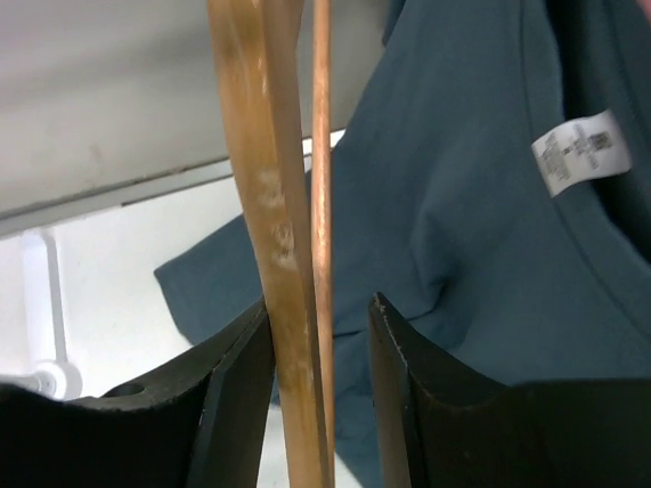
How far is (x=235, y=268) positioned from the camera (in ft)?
1.694

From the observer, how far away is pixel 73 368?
498 mm

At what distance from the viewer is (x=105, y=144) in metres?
0.517

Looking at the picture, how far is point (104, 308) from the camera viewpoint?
1.715 feet

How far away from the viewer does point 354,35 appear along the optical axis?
460 millimetres

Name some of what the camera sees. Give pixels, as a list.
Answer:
- hanger [261,138]

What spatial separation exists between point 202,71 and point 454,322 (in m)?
0.351

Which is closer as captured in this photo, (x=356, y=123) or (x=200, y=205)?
(x=356, y=123)

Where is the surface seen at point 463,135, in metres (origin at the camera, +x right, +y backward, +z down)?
(0.088, -0.284, -0.069)

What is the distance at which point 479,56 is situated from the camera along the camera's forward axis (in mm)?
242

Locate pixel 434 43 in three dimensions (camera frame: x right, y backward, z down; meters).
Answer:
(0.072, -0.291, -0.131)

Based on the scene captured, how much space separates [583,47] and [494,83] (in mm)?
62

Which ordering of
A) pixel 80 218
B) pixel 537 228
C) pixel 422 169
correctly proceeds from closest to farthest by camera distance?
1. pixel 537 228
2. pixel 422 169
3. pixel 80 218

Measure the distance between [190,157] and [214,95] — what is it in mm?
116

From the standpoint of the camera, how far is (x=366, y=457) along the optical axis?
1.432 ft

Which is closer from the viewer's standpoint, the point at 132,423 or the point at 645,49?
the point at 132,423

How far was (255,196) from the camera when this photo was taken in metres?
0.104

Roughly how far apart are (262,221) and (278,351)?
3.6 centimetres
